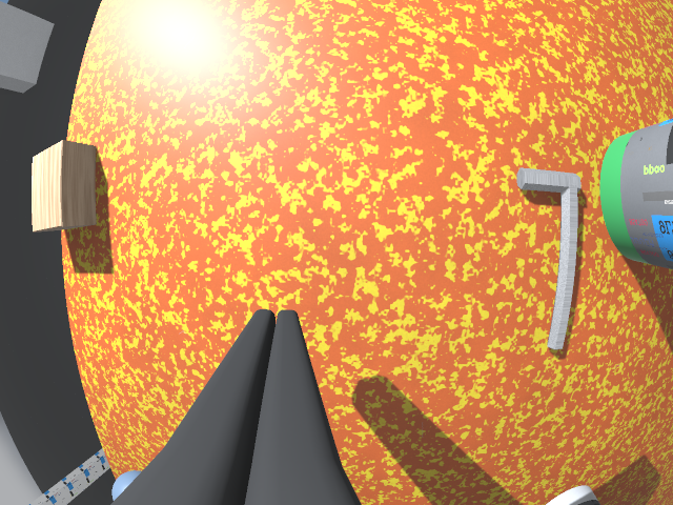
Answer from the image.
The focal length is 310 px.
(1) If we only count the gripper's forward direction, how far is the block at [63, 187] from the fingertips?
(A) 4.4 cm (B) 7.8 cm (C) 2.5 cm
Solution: (A)
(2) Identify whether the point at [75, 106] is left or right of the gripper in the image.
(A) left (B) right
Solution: (A)
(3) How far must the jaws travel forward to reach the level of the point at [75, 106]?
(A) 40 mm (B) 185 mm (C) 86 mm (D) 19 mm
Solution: (C)
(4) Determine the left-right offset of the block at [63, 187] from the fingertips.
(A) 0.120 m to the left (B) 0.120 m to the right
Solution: (A)
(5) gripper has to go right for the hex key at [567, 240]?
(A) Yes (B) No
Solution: (A)
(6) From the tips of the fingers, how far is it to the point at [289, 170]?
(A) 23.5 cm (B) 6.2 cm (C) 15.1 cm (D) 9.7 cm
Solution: (B)
